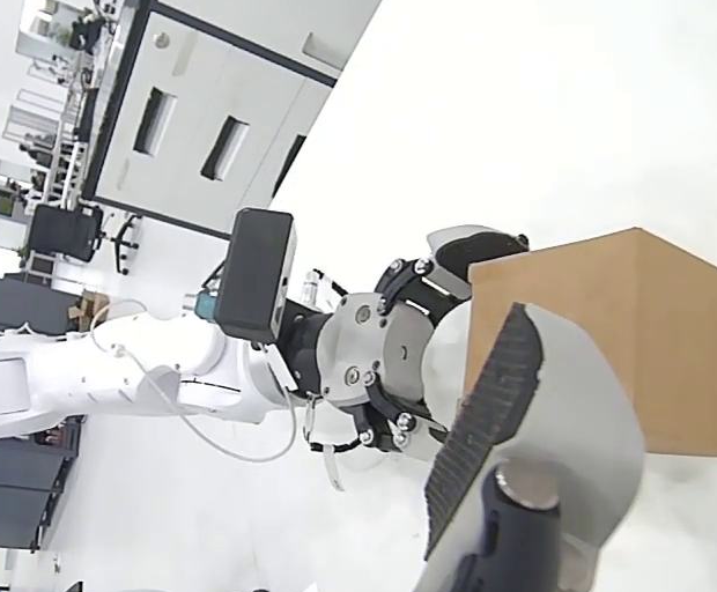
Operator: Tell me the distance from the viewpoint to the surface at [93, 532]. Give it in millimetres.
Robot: 3343 millimetres.
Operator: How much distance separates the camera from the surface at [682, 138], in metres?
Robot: 0.327 metres.
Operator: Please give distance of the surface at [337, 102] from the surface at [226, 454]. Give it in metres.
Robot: 1.712 metres.
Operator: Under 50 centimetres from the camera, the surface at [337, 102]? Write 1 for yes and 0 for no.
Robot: 0
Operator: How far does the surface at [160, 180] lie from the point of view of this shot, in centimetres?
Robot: 96.1 centimetres.
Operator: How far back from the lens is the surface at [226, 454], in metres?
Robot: 2.072 metres.
